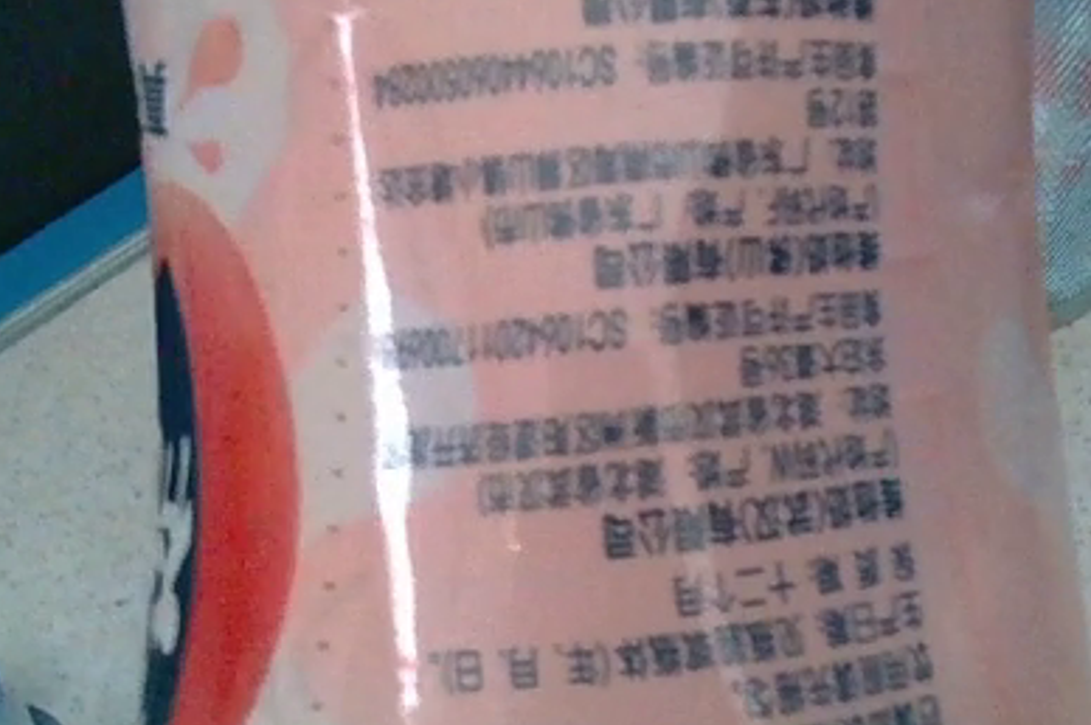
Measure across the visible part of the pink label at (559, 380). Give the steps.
True size ≈ 5.7 cm
Endpoints: (162, 396), (1047, 361)
Apparent size = sqrt((1047 - 162)^2 + (396 - 361)^2) = 886 px
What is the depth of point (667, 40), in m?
0.06
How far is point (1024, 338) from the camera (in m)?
0.07
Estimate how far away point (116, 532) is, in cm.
48.5
